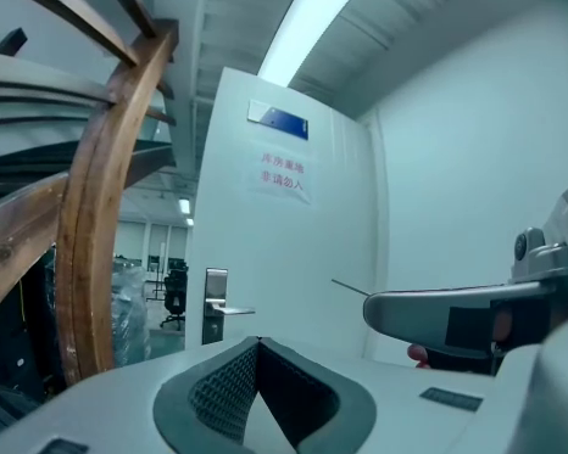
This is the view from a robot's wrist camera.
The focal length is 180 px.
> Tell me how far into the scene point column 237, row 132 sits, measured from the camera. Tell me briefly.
About 636 mm from the camera.
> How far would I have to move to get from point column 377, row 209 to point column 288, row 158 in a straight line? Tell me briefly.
Roughly 535 mm in a straight line.
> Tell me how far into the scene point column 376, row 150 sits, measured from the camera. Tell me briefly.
972 mm or so.
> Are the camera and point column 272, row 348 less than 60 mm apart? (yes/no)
No
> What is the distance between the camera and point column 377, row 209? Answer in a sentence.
I'd say 927 mm.
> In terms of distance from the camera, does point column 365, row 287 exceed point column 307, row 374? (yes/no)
Yes
